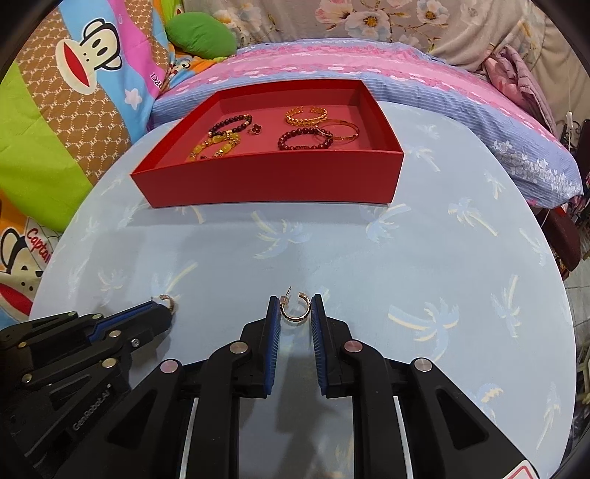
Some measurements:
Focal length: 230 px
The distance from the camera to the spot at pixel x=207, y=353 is 125 mm.
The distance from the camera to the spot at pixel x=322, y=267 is 152 mm.
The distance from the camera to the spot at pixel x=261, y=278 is 152 mm.
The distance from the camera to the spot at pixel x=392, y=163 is 143 mm.
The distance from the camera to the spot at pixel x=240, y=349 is 77 mm.
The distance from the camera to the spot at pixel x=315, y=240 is 165 mm.
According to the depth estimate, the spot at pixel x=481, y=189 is 182 mm from the camera.
